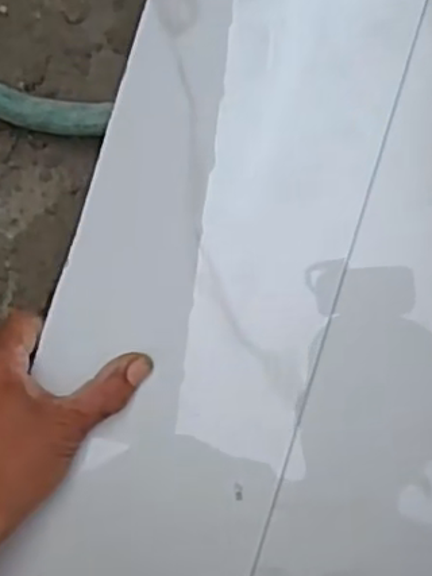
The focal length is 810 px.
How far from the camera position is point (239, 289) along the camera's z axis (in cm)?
42.4

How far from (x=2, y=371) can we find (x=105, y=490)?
0.088 meters

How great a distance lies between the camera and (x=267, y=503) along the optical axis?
0.422 meters

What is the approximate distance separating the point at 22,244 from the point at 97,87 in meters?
0.107

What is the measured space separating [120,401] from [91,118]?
16.2cm

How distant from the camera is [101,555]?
0.438 metres

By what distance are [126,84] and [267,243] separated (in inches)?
4.60

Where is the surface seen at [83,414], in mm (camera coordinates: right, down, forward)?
(-69, 66, 417)

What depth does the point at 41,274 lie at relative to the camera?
47.9 centimetres

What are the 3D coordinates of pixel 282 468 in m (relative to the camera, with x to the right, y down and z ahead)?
(0.034, 0.094, 0.421)

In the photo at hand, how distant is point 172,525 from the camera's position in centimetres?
43.3

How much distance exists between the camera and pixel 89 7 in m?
0.488

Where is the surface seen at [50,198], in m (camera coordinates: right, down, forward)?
(-0.100, -0.053, 0.482)

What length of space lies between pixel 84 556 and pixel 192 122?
243 mm

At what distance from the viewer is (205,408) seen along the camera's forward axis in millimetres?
428

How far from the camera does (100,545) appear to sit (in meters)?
0.438

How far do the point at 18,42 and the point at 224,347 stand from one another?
0.745ft

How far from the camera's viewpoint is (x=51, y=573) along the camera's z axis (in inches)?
17.31
